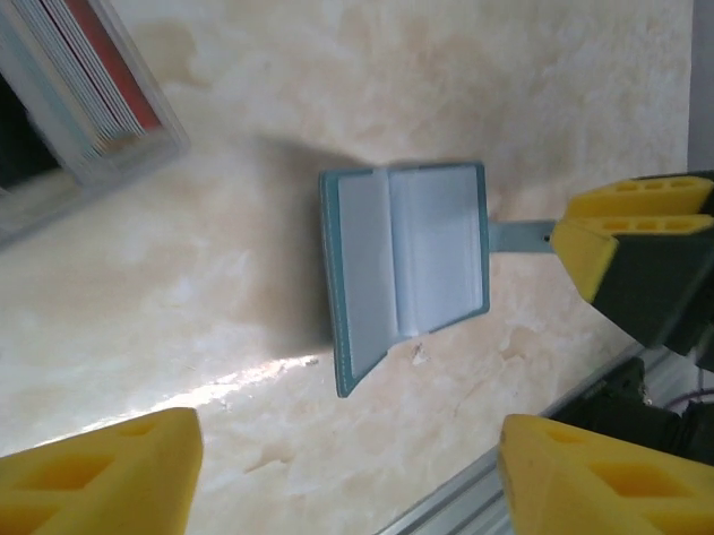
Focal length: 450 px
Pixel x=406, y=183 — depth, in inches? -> 10.0 inches.
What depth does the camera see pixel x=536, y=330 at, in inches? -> 14.4 inches.
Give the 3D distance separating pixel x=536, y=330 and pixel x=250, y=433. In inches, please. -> 9.9 inches.
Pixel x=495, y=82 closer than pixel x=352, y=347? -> No.
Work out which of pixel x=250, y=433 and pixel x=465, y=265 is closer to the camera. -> Pixel x=250, y=433.
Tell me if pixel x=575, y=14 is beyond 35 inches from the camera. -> No.
